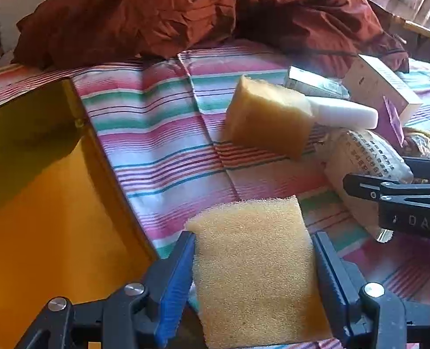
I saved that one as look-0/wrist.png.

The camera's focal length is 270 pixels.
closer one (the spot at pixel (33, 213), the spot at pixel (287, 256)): spot at pixel (287, 256)
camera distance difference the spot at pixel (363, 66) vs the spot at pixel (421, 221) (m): 0.17
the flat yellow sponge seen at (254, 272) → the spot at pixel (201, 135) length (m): 0.17
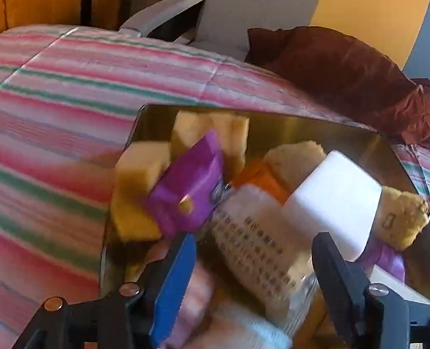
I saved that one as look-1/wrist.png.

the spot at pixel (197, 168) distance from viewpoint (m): 0.17
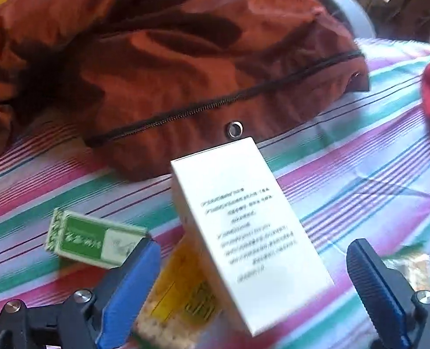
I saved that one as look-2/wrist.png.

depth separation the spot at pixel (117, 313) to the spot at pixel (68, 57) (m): 0.10
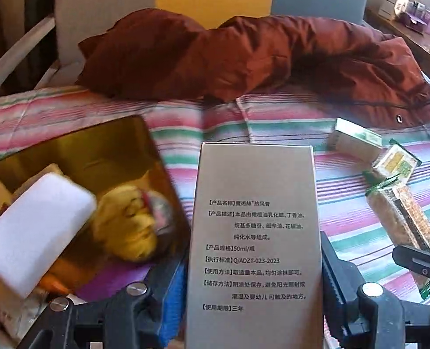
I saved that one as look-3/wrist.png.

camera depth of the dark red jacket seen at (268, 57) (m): 0.34
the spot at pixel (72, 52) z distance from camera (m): 0.80
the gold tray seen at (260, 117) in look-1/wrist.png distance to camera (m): 0.26
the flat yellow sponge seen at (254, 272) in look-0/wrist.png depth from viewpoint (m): 0.11
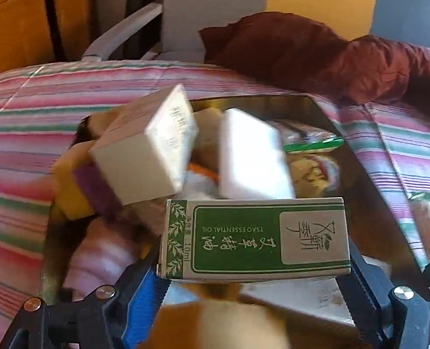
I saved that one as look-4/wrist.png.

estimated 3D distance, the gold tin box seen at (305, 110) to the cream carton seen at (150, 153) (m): 0.22
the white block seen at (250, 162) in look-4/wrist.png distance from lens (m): 0.20
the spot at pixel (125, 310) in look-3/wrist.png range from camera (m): 0.07
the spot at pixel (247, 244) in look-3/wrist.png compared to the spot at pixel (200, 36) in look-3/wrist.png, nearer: spot at pixel (247, 244) in look-3/wrist.png
